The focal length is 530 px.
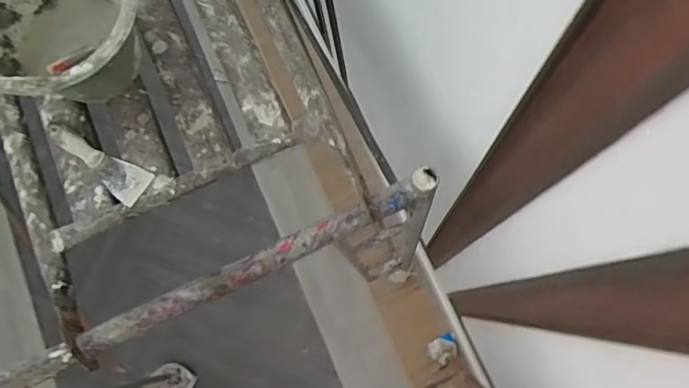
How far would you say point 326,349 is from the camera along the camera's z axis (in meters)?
2.62

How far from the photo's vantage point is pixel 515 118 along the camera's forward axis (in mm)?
639

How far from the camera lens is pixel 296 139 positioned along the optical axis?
2.917 feet

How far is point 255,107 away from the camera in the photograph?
88.4 centimetres

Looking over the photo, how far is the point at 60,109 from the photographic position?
2.853 feet

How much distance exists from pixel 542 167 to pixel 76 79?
62.3cm

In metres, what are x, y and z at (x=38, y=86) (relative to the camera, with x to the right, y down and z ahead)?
(-0.423, -0.149, 0.746)

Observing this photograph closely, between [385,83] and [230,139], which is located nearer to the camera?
[230,139]

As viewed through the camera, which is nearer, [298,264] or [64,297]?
[64,297]

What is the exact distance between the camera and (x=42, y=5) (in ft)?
2.85

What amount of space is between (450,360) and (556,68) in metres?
2.20

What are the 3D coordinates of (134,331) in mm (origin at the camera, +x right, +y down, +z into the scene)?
(-316, 208, 824)

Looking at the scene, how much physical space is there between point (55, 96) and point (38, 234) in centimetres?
21.9

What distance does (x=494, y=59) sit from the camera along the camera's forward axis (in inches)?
57.99

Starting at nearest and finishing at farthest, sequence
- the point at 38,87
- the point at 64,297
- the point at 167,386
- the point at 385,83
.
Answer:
the point at 38,87, the point at 64,297, the point at 385,83, the point at 167,386

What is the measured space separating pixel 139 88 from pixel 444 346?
203.5cm

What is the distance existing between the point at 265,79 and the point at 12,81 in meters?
0.35

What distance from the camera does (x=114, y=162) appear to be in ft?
2.78

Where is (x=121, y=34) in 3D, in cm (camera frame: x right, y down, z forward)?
(-31.4, -22.7, 75.6)

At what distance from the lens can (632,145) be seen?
0.42 metres

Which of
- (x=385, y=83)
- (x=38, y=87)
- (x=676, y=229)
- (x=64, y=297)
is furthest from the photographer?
(x=385, y=83)

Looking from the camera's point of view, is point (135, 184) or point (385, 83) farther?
point (385, 83)

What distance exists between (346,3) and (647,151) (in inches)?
50.38
